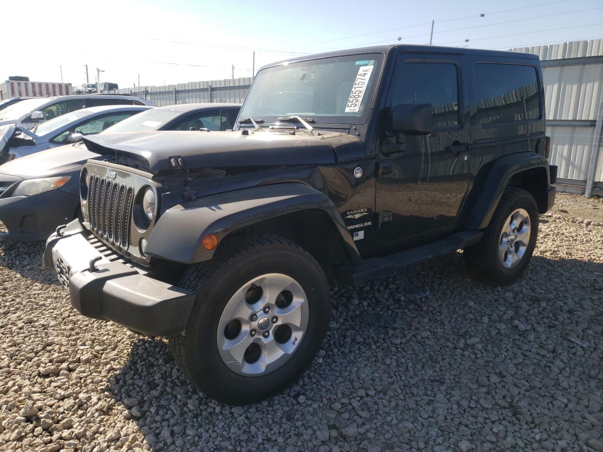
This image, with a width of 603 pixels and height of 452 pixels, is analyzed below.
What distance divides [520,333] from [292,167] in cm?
226

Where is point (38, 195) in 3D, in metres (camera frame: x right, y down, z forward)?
(-2.71, -0.32, 4.62)

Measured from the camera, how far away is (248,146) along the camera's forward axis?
8.86 ft

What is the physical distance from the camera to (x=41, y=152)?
5512 mm

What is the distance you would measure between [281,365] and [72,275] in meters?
1.29

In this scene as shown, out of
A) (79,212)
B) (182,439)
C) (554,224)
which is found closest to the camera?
(182,439)

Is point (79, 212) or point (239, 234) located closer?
point (239, 234)

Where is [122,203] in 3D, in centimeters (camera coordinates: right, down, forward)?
(-107, -14, 269)

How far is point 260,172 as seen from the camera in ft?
8.91

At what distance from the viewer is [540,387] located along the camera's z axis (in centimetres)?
286

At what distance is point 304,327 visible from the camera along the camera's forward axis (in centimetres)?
273

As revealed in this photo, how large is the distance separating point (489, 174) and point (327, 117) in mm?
1651

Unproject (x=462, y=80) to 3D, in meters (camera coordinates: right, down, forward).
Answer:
(1.36, -1.22, 3.78)

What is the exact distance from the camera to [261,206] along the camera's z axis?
7.84 feet

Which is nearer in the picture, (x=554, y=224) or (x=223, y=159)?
(x=223, y=159)

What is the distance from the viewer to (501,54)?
418 centimetres

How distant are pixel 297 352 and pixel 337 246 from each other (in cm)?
72

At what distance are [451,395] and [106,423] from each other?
2025 mm

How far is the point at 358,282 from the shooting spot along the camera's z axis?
301cm

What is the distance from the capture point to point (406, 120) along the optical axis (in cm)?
298

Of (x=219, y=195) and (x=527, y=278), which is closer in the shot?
(x=219, y=195)

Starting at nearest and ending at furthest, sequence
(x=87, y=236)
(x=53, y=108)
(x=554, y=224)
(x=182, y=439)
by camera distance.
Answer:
(x=182, y=439) < (x=87, y=236) < (x=554, y=224) < (x=53, y=108)

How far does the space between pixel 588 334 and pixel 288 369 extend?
245 centimetres
